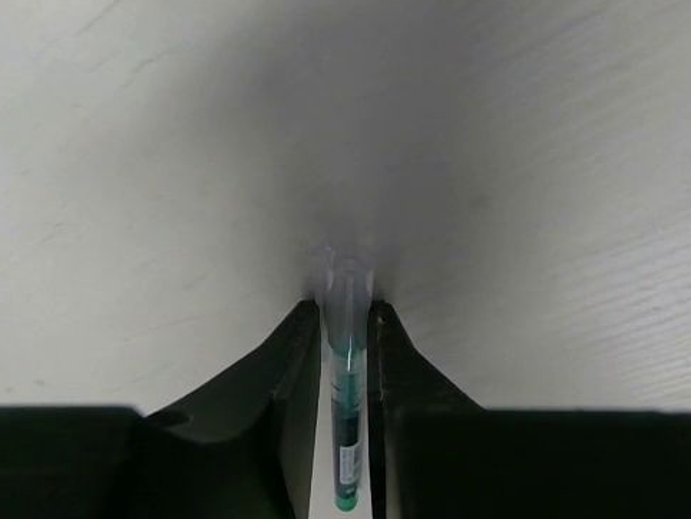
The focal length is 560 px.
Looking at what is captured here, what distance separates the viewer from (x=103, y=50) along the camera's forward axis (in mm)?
103

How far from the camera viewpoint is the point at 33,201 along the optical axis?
0.426 ft

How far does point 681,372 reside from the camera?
163 millimetres

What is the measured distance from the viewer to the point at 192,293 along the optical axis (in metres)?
0.150

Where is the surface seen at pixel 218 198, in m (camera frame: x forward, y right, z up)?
(0.126, -0.028, 0.014)

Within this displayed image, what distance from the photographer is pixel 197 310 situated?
15.5 centimetres

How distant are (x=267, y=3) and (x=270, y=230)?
0.171ft

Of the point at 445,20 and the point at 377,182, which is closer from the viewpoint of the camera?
the point at 445,20

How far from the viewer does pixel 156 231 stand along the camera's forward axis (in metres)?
0.134

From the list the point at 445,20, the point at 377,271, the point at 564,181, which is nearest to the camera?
the point at 445,20

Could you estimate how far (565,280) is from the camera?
0.138m

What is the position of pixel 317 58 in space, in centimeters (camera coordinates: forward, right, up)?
(10.1, -0.5, 3.6)

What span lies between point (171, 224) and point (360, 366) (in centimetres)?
6.9

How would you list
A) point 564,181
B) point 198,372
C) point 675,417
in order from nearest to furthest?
1. point 675,417
2. point 564,181
3. point 198,372

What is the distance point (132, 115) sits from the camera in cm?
11.2

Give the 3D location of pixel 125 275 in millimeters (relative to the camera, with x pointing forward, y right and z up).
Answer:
(147, -57, -4)

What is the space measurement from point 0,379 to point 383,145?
0.505 ft

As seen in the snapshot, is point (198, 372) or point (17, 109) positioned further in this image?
point (198, 372)

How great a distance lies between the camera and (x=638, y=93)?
0.102 metres

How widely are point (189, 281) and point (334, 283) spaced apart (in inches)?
1.48

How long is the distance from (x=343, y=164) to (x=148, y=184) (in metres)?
0.043

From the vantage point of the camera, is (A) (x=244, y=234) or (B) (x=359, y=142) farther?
(A) (x=244, y=234)
